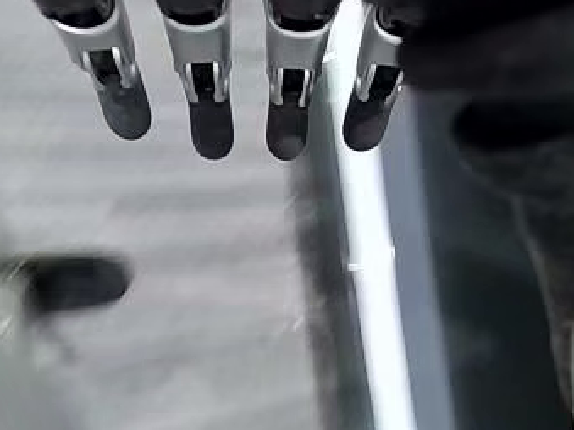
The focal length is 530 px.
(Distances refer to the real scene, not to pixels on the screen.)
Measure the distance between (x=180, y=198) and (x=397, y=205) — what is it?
240 millimetres

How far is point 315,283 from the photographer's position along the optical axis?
0.629 meters

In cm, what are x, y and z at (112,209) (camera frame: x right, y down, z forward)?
(-18.5, -0.6, 55.8)

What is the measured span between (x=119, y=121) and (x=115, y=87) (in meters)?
0.019

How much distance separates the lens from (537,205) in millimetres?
66

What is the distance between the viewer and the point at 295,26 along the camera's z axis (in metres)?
0.143

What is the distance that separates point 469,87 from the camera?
6.2 cm

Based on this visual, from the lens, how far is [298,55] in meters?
0.155

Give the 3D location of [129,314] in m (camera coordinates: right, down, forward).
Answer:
(-0.167, 0.106, 0.552)

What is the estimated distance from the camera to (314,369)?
2.127ft

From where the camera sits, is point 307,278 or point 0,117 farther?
point 307,278

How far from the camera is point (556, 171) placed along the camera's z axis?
0.060m

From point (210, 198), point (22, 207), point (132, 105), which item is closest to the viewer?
point (132, 105)

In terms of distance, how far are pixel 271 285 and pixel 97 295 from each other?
0.667 ft

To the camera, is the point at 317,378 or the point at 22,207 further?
the point at 317,378

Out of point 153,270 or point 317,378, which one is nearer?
point 153,270

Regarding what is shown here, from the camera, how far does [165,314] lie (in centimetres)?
57.1

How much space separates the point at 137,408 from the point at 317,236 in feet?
0.887

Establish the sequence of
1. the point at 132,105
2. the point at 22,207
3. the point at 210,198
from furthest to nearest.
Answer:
the point at 210,198, the point at 22,207, the point at 132,105

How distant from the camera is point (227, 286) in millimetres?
609

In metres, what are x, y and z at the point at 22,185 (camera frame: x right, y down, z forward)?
(-0.261, -0.029, 0.520)

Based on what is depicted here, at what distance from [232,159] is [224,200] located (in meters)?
0.051

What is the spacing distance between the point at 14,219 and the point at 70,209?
0.053 meters
